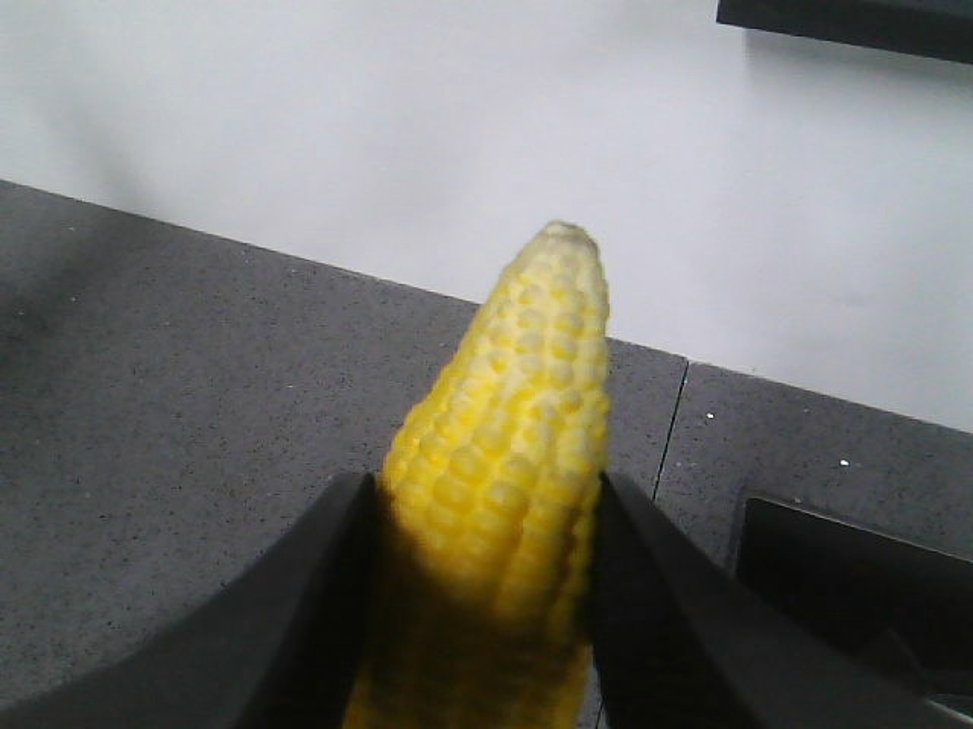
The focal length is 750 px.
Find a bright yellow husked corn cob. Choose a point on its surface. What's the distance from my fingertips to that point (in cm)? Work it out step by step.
Where the fingertips would meet: at (489, 528), depth ≈ 12.0 cm
Bright yellow husked corn cob: at (488, 485), depth ≈ 10.5 cm
Ahead = object depth − fingertip depth = 10.5 − 12.0 = -1.5 cm
Right of the fingertips ≈ 0.0 cm
Down from the fingertips ≈ -1.0 cm
Straight-line distance = √(ahead² + right² + down²) = √((-1.5)² + 0.0² + (-1.0)²) = 1.8 cm
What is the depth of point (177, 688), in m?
0.06
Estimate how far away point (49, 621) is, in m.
0.48
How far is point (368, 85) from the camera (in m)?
0.50
